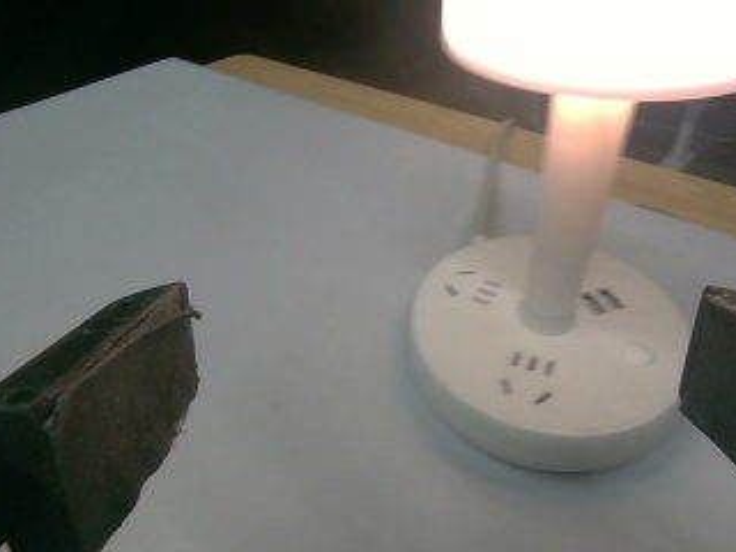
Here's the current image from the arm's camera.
Q1. Is the gap between the camera and pixel (58, 143) smaller than 0.18 meters? True or false?
A1. False

Q2. What's the distance to pixel (127, 187) from the camera position in m? Roughly is fine.
A2. 0.37 meters

Q3. Pixel (304, 412) — depth in m? Roughly is fine.
A3. 0.22 meters

Q4. Need depth of pixel (146, 279) from the camera. (Unit: m) Roughly is fine.
A4. 0.29 meters

Q5. How far is the glowing shade at (635, 40) away from pixel (127, 187) in m? Roughly is fine.
A5. 0.35 meters

